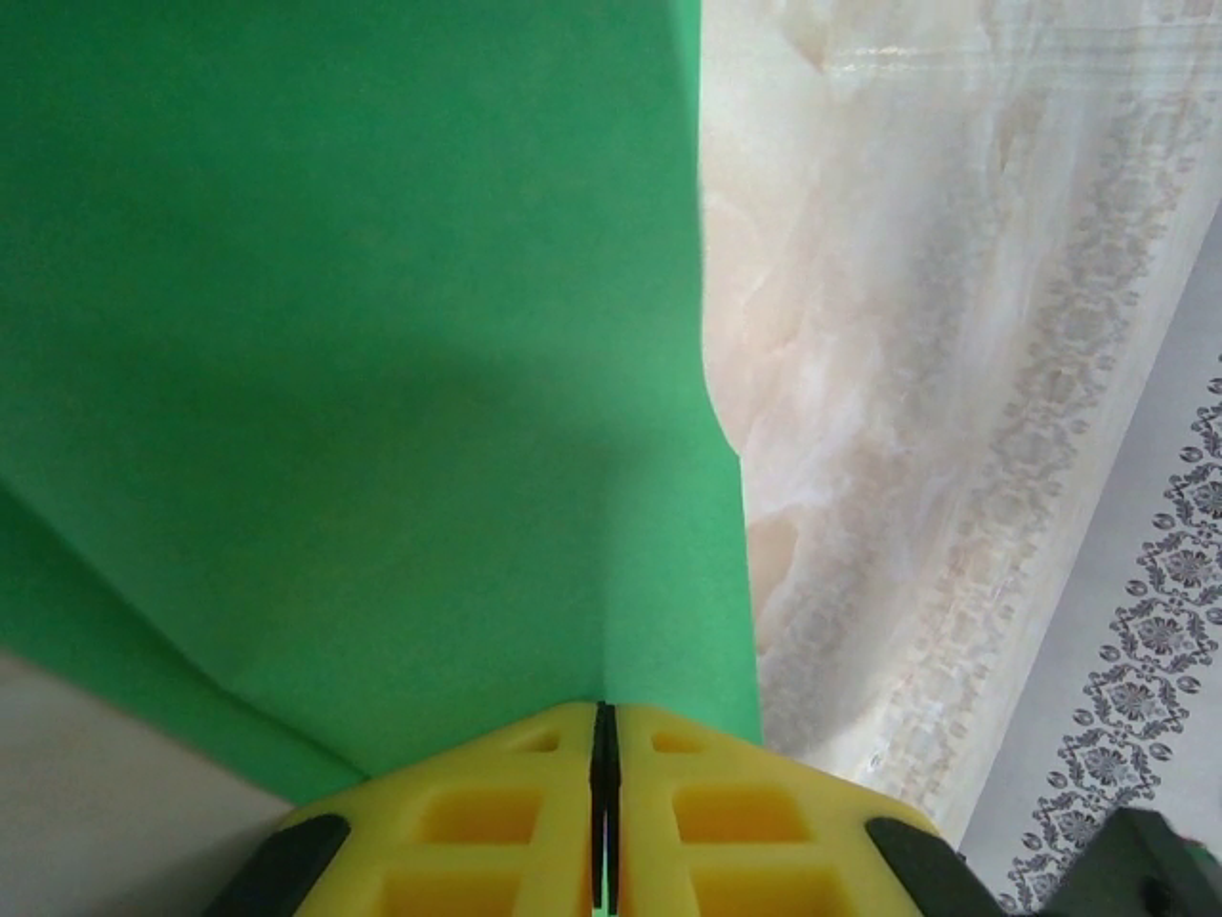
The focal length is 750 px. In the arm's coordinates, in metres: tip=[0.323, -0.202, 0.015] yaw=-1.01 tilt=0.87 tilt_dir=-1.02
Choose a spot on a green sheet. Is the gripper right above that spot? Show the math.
Green sheet: at (371, 472)
Going straight down, the gripper lands at: (580, 723)
Error right in the image ≈ -0.023 m
Error up in the image ≈ 0.045 m
Image right, in the arm's axes = (cos(yaw), sin(yaw)) = (cos(-1.01), sin(-1.01)) = (0.532, -0.847)
Image up, in the arm's axes = (-sin(yaw), cos(yaw)) = (0.847, 0.532)
Move = error right × image right + error up × image up = -0.023 × (0.532, -0.847) + 0.045 × (0.847, 0.532) = (0.026, 0.043) m
New position = tip + move = (0.323, -0.202) + (0.026, 0.043) = (0.349, -0.159) m
Length of the move = √(0.026² + 0.043²) = 0.050 m
Lined up (within 0.02 m)? 0.050 ≥ 0.02, so no
